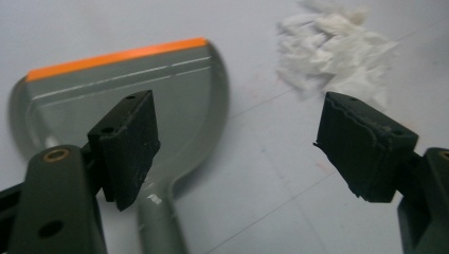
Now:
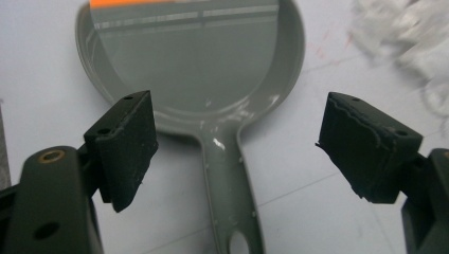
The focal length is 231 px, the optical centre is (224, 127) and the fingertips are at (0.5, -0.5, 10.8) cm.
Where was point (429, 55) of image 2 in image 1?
[346, 85]
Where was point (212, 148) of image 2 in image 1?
[148, 206]
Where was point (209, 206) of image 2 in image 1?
out of view
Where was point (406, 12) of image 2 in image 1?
[318, 51]
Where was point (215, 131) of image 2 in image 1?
[149, 188]
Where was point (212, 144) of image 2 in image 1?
[148, 201]
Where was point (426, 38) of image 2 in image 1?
[340, 71]
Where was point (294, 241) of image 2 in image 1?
out of view
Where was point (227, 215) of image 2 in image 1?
out of view
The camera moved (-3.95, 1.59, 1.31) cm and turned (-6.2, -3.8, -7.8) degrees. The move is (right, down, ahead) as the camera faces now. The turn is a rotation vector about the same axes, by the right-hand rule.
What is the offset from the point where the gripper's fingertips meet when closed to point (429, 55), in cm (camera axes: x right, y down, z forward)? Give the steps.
Same point in image 1: (346, 85)
Lens distortion: small
Corrected for the turn = (346, 85) rotated by (6.2, 3.8, 7.8) degrees = (376, 76)
Parallax in x = 376 - 429 = -53 px
Pixels from centre = 376 - 224 = 152 px
Depth = (focal length * move right - pixels from centre * move ahead) / parallax = (231 * (-3.95) - 152 * 1.31) / (-53) = (-912.45 - 199.12) / (-53) = -1111.57 / (-53) = 21.0 cm
Right of the camera: about 18.8 cm
Down from the camera: about -6.6 cm
Offset = (right, down, depth) - fingertips = (18.8, -6.6, 21.0) - (0.5, -0.5, 10.8) = (18.3, -6.1, 10.2) cm
Would closing now pinch that exact spot? no
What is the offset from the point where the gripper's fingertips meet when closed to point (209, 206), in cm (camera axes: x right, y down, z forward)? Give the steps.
Same point in image 1: out of view, so can't triangulate
Depth: about 17.0 cm
Right of the camera = (x - centre x) * depth / focal length = (209 - 224) * 17.0 / 231 = -1.1 cm
Down from the camera = (y - centre y) * depth / focal length = (206 - 127) * 17.0 / 231 = 5.8 cm
Offset = (right, down, depth) - fingertips = (-1.1, 5.8, 17.0) - (0.5, -0.5, 10.8) = (-1.6, 6.3, 6.2) cm
Would closing now pinch that exact spot? no
